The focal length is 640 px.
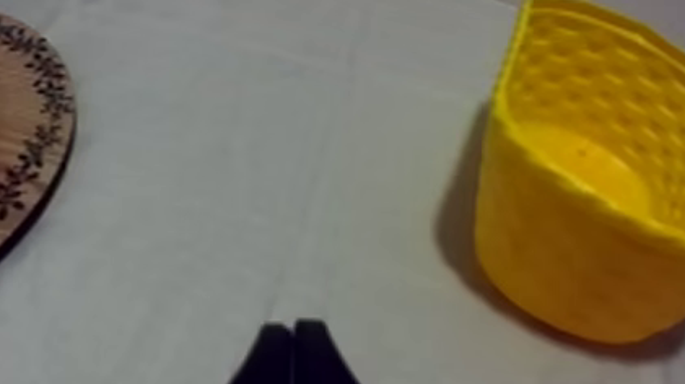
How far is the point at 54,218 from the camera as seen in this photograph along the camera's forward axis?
313mm

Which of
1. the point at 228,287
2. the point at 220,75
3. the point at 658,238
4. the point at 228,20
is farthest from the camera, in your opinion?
the point at 228,20

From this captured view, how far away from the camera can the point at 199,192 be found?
349 mm

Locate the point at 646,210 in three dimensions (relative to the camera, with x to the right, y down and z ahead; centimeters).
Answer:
(22.1, 1.3, 42.2)

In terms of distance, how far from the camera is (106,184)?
33.7 centimetres

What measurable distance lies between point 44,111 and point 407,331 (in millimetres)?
247

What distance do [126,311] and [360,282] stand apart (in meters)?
0.12

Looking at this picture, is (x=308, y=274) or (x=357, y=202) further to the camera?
(x=357, y=202)

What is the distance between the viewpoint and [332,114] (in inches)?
16.67

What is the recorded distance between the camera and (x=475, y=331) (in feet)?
1.07

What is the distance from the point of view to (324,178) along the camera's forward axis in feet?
1.25

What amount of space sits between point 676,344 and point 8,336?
0.38 metres

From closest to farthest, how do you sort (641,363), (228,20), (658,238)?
(658,238), (641,363), (228,20)

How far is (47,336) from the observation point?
0.27 meters

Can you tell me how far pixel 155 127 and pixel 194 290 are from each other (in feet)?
0.40

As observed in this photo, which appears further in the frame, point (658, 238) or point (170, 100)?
point (170, 100)

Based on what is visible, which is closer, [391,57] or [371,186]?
[371,186]

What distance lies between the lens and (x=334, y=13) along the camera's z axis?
52.1 cm

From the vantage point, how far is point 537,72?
43.4 centimetres

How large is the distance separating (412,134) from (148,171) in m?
0.18

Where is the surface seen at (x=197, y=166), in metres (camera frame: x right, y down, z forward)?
(-0.084, -0.015, 0.363)

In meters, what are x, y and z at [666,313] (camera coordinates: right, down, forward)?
(0.168, 0.062, 0.293)

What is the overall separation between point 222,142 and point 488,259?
6.81 inches
